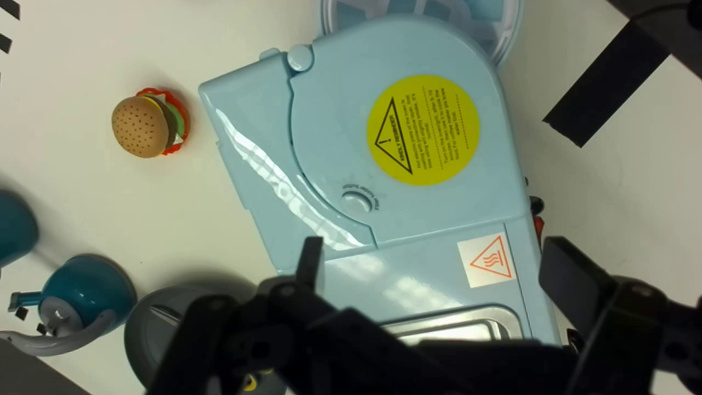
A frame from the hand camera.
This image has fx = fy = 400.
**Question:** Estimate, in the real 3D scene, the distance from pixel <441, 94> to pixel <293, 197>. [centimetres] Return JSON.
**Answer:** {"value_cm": 11.2}

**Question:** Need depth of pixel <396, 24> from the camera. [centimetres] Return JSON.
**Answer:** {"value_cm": 22.1}

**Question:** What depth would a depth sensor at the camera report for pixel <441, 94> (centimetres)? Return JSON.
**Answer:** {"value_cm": 23.0}

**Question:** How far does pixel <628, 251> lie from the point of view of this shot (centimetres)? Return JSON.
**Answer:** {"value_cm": 45.9}

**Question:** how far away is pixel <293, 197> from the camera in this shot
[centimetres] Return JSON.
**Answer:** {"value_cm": 26.5}

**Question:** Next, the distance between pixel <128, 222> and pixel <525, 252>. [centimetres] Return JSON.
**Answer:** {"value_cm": 53.1}

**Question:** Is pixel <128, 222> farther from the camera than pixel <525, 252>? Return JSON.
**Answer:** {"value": true}

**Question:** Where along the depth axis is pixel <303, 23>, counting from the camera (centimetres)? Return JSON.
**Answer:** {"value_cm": 42.8}

